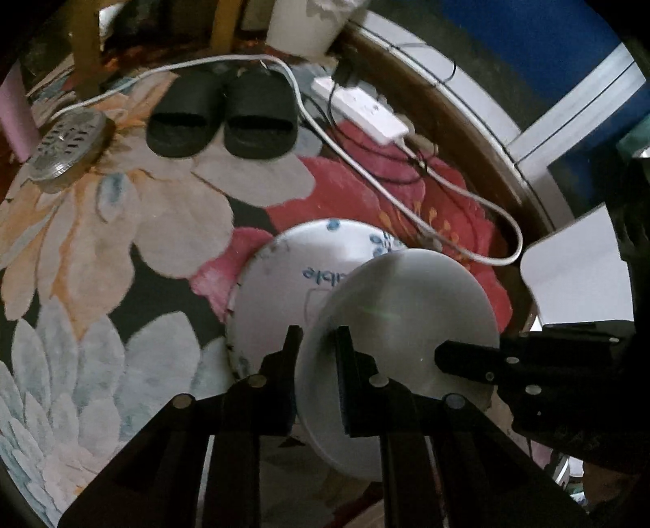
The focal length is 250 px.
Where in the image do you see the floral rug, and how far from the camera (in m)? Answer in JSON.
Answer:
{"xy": [121, 227], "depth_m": 0.192}

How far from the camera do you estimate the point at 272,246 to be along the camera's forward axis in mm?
186

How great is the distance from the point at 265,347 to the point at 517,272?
491 millimetres

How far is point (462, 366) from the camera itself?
0.108 metres

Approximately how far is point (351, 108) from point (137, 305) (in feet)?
1.317

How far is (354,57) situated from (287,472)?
564 millimetres

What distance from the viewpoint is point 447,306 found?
127 millimetres

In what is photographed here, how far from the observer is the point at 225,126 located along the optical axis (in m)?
0.248

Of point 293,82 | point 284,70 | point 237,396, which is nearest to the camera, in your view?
point 237,396

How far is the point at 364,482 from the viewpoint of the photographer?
6.98 inches

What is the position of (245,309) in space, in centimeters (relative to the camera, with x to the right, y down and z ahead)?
(-5.7, 2.7, 17.3)

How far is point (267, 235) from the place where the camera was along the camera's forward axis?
0.808 ft

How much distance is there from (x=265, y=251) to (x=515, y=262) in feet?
1.571

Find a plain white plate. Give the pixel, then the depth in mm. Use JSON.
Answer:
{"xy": [401, 325], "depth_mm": 138}

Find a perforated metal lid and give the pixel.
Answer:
(67, 142)

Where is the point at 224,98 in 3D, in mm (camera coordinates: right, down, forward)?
(-129, -225, 249)

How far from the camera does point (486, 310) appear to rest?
0.376 ft

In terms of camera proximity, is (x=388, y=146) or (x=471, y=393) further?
(x=388, y=146)

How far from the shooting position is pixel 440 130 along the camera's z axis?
0.435m
